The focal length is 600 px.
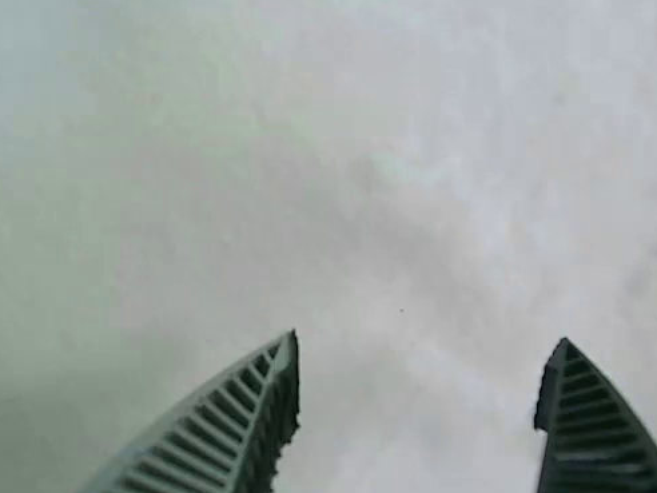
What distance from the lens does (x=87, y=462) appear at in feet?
0.538

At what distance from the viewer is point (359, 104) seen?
0.161 m

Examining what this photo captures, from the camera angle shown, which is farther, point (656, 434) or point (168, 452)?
point (656, 434)

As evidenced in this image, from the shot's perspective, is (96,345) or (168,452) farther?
(96,345)

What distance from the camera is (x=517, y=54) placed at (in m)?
0.157

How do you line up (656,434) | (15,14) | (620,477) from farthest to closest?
(15,14), (656,434), (620,477)

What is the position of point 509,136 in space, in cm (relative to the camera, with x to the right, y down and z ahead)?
(4.7, -2.8, 15.6)

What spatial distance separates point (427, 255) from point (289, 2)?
3.07 inches

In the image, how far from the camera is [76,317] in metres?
0.166

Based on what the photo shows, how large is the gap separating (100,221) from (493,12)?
0.119 m

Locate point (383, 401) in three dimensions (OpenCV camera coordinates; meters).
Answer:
(0.014, 0.040, 0.157)

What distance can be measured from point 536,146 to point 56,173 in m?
0.129

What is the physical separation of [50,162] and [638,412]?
0.169 metres

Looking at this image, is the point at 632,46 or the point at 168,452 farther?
the point at 632,46

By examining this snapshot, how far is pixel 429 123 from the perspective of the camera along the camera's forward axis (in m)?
0.159

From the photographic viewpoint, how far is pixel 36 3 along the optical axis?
0.560 ft

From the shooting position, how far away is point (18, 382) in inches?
6.56

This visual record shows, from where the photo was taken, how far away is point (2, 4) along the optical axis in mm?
172

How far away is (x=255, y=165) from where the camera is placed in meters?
0.163

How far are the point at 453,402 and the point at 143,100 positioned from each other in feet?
0.380

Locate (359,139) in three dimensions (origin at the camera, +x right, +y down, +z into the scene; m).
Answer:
(0.008, -0.028, 0.160)

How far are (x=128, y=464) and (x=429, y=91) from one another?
0.116m

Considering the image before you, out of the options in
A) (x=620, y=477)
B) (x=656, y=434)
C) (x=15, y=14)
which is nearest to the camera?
(x=620, y=477)
